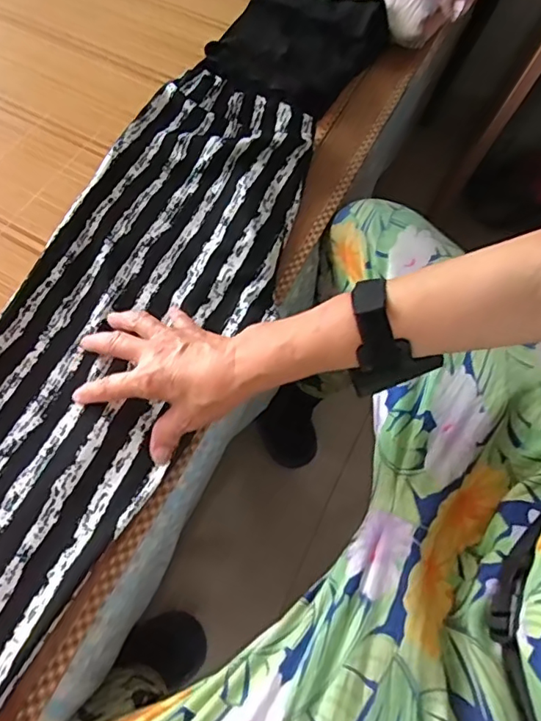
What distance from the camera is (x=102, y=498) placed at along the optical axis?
18.26 inches

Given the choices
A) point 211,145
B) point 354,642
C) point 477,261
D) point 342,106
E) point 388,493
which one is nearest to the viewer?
point 477,261

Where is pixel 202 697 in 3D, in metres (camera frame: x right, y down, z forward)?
(-0.051, 0.231, 0.412)

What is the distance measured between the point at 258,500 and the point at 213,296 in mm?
930

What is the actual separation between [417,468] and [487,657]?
127 millimetres

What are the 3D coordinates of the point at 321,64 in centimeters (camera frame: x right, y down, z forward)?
(6.8, -38.8, 68.8)

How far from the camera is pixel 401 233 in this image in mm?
581

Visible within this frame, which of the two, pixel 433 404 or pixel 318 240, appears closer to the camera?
pixel 433 404

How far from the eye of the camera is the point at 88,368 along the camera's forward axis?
50.9cm

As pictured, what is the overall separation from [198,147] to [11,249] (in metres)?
0.238

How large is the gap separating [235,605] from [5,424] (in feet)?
3.623

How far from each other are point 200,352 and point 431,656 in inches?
10.34

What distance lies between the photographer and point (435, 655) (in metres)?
0.425

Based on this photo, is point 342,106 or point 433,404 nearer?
point 433,404

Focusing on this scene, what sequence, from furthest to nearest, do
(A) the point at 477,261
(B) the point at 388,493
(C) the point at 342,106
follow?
1. (C) the point at 342,106
2. (B) the point at 388,493
3. (A) the point at 477,261

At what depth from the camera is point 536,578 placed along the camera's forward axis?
38.9 centimetres

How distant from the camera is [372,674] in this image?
40.9 cm

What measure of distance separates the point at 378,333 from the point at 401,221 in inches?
9.89

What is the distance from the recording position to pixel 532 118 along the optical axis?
3.638 ft

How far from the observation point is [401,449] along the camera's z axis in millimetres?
486

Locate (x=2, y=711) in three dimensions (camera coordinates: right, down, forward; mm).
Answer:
(-189, 242, 396)

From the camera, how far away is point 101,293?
0.529m

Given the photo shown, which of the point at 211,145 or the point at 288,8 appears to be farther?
the point at 288,8
